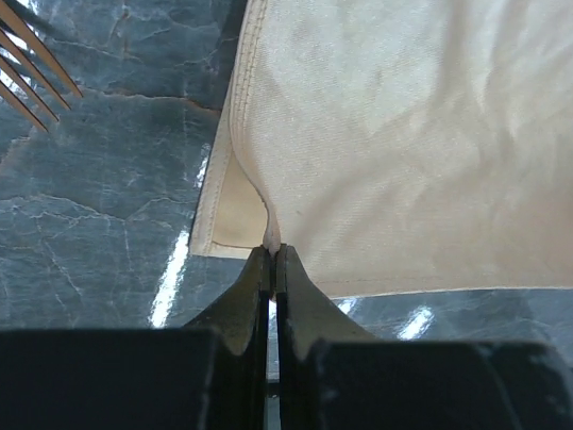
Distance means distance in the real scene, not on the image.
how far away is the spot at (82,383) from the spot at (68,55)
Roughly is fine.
0.13m

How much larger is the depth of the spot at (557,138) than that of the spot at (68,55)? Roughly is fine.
0.06m

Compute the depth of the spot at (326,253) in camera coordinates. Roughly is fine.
0.20m

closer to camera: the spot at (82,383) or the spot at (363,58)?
the spot at (82,383)

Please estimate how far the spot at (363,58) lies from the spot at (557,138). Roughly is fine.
0.11m

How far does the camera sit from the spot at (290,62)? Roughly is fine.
0.15m

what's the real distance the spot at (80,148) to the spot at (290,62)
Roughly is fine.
0.08m

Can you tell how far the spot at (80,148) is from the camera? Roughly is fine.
0.15m

